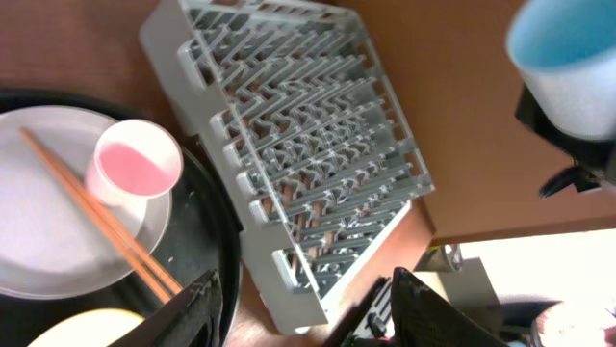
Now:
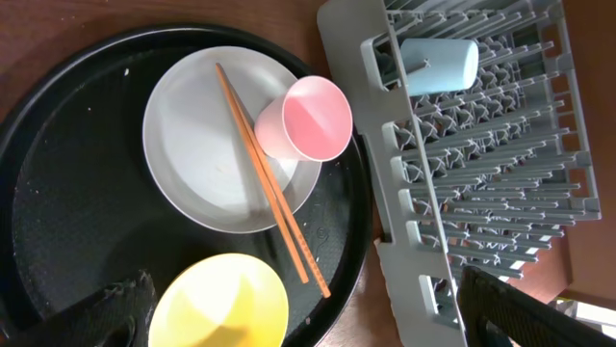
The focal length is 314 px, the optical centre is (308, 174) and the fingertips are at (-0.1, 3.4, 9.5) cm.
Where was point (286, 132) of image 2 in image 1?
[107, 179]
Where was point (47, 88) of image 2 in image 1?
out of view
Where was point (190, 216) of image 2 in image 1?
[26, 293]
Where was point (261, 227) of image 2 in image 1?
[118, 277]
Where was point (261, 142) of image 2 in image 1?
[97, 194]
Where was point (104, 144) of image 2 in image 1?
out of view
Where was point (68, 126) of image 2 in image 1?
out of view
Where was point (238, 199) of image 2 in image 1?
[83, 258]
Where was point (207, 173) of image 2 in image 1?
[39, 243]
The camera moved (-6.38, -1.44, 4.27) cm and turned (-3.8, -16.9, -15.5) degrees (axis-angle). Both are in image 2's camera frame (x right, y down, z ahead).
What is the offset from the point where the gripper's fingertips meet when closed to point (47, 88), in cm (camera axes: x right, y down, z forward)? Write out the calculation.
Same point in image 1: out of view, so can't triangulate
Depth by eye ≈ 23.8 cm
Right of the camera ≈ -20.1 cm
Down from the camera ≈ -6.6 cm
Offset = (right, down, depth) - fingertips = (-20.1, -6.6, 23.8) - (-0.1, 3.4, 9.5) = (-20.0, -10.0, 14.3) cm
Between the fingers? no
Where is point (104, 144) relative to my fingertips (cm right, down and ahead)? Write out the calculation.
Same point in image 1: out of view, so can't triangulate
Depth by eye ≈ 26.8 cm
Right of the camera ≈ -17.7 cm
Down from the camera ≈ -2.6 cm
Offset = (right, down, depth) - fingertips = (-17.7, -2.6, 26.8) - (-0.1, 3.4, 9.5) = (-17.6, -6.0, 17.3) cm
Between the fingers? no
